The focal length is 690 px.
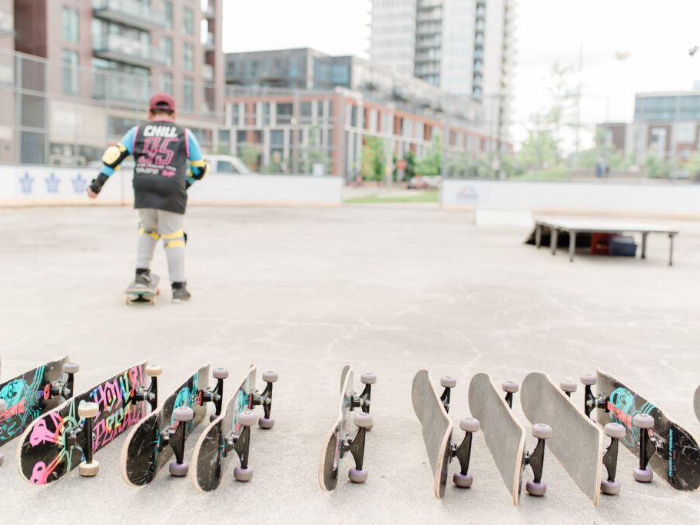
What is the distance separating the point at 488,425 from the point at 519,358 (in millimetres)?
1744

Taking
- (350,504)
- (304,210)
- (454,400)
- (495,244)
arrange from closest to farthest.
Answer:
(350,504) → (454,400) → (495,244) → (304,210)

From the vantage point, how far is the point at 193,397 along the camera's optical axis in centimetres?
319

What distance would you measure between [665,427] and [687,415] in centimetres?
94

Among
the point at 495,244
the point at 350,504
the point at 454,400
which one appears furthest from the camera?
the point at 495,244

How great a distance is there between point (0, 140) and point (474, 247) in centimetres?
1477

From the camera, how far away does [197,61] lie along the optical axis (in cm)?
5431

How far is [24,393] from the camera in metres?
3.03

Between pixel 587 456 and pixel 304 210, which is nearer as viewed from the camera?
pixel 587 456

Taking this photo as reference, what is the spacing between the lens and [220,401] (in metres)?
3.25

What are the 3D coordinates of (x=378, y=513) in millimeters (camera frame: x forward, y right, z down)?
(2526, 104, 920)

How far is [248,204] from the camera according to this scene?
2630cm

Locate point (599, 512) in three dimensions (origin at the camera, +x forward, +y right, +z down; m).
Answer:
(2.60, 0.93, 0.93)

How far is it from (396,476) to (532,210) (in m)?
25.2

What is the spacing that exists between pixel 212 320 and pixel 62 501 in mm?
3196

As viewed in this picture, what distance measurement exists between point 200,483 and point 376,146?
7302cm

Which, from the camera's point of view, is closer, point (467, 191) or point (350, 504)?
point (350, 504)

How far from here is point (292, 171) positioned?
89.3 ft

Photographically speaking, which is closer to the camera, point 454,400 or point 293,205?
point 454,400

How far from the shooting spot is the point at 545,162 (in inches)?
1072

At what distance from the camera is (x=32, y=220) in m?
16.2

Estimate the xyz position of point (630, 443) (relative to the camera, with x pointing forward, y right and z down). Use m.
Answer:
(3.13, 1.26, 0.82)

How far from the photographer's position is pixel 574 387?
3.20 metres
